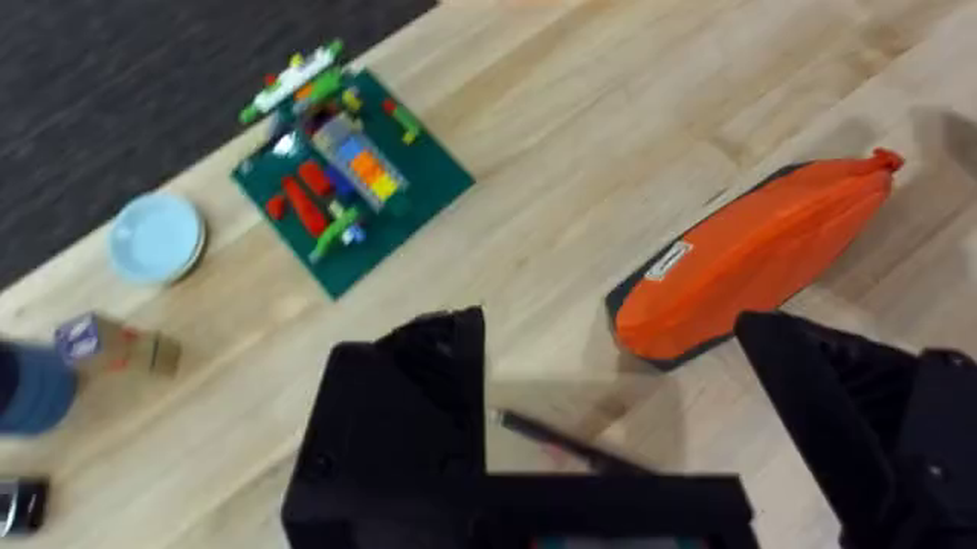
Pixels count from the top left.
| width of the bag seen at (x=757, y=250) | 8.3 cm |
| length estimate for the bag seen at (x=757, y=250) | 23.4 cm |
